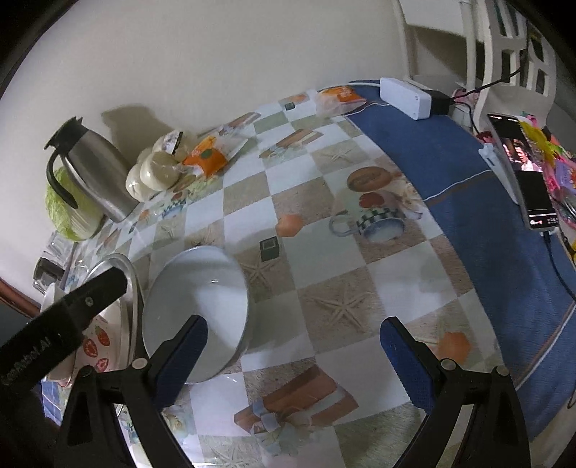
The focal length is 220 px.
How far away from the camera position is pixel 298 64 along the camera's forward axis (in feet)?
1.139

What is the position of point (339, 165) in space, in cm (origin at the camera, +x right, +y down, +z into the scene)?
(5.9, -11.0, 25.4)

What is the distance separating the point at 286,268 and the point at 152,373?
6.23 inches

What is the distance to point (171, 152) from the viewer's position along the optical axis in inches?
13.61

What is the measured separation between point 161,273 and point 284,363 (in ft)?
0.453

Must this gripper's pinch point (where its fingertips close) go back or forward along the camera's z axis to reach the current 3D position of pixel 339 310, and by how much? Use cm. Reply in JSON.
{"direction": "forward", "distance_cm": 4.7}

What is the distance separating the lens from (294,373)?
0.529 ft

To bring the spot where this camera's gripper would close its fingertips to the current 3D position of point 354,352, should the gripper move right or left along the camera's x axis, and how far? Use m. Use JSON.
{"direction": "right", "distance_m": 0.048}

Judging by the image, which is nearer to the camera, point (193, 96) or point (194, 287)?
point (194, 287)

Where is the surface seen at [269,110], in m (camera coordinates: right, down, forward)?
(-0.047, -0.302, 0.395)

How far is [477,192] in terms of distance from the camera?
0.184 metres

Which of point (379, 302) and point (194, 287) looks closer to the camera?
point (379, 302)

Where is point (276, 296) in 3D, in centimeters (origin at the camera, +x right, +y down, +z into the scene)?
(-1.4, 3.9, 19.9)

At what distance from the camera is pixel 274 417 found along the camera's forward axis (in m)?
0.145

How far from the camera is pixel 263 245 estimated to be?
22.9 centimetres

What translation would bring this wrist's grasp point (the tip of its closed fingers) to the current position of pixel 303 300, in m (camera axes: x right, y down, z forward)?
(0.009, 0.004, 0.061)

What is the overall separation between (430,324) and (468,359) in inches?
1.94

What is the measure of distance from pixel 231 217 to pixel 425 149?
0.276m

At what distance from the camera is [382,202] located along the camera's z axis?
212mm

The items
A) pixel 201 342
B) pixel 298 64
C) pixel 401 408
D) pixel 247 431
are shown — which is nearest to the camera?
pixel 201 342

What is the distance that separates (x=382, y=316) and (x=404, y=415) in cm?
8.6

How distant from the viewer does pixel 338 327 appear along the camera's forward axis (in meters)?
0.170

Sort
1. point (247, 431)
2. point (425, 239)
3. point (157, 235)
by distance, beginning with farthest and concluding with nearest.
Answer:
point (157, 235) > point (425, 239) > point (247, 431)

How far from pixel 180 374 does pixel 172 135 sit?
42.7 centimetres

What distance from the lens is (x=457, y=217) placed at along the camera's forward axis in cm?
17.9

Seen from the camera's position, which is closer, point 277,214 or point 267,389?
point 267,389

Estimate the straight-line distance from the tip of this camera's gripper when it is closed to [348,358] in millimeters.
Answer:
67
